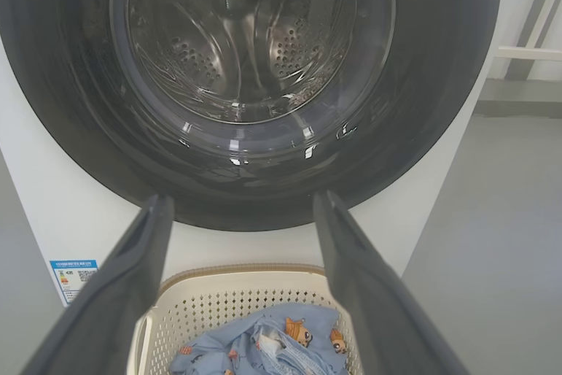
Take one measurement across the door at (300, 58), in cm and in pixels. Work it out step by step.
Physical size ≈ 47.7 cm
Edge pixels: (8, 58), (485, 58)
Apparent size = 485 − 8 = 477 px
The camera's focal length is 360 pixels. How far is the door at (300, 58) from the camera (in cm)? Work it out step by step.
Depth = focal length × physical size / apparent size = 360 × 47.7 / 477 = 36.0 cm
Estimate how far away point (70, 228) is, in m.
0.49
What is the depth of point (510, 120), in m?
1.37
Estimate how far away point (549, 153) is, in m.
1.15
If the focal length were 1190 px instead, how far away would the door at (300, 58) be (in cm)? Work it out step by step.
Depth = focal length × physical size / apparent size = 1190 × 47.7 / 477 = 119.0 cm
